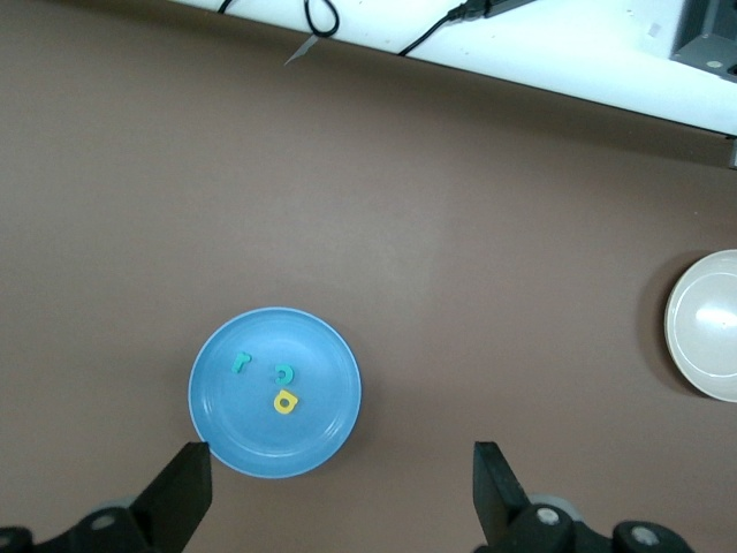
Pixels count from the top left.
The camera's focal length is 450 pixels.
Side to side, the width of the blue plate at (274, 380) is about 8 inches.
